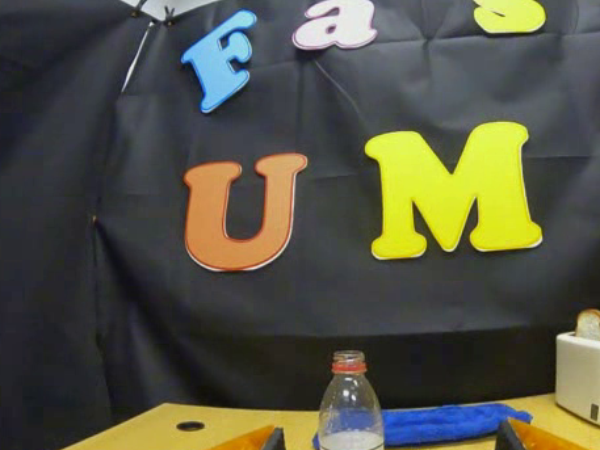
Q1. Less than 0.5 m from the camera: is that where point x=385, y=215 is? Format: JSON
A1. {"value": false}

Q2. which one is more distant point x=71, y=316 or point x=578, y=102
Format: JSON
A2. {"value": "point x=71, y=316"}

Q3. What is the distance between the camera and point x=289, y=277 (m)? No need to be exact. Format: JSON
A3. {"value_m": 0.89}

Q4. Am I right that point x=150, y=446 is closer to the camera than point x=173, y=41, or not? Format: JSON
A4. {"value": true}

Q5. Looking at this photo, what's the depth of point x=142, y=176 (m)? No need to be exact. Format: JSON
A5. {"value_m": 1.05}

